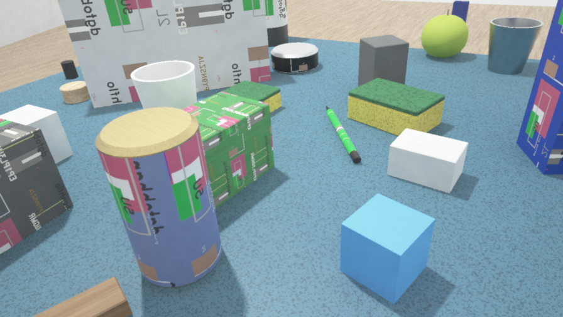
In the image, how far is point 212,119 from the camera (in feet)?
1.202

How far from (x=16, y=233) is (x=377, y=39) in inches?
19.14

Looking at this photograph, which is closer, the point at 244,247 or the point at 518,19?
the point at 244,247

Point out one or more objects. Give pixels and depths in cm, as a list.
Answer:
- cylinder (75, 92): 61.8 cm
- cube (386, 246): 25.3 cm
- cap (69, 70): 72.5 cm
- can (163, 194): 24.6 cm

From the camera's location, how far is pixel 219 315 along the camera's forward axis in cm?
27.0

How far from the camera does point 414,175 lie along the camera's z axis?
1.259 feet

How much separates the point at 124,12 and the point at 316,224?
422 millimetres

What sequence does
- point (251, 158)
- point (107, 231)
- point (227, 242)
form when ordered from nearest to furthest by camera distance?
point (227, 242)
point (107, 231)
point (251, 158)

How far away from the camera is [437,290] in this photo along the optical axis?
277 mm

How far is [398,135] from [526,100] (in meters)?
0.214

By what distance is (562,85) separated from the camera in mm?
354

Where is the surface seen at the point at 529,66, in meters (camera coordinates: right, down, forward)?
(0.413, -0.153, 0.647)

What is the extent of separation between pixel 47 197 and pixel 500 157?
45.9 centimetres

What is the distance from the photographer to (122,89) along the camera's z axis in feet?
1.977

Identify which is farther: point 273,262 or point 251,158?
point 251,158

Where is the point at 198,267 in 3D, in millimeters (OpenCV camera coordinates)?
(-62, 81, 287)

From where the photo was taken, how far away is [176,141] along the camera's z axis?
0.238 m

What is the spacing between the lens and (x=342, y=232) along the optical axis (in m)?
0.277
